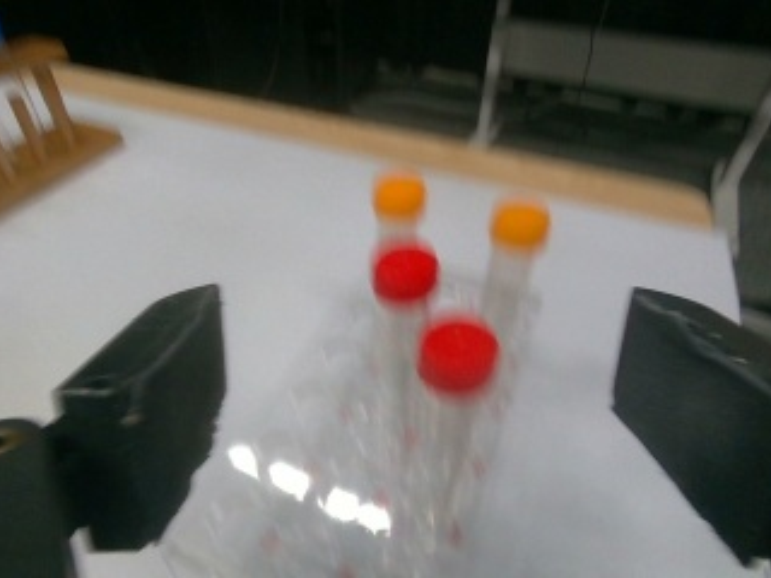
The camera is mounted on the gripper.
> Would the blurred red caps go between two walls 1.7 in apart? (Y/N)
Y
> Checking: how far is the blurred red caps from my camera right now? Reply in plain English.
5.1 in, roughly.
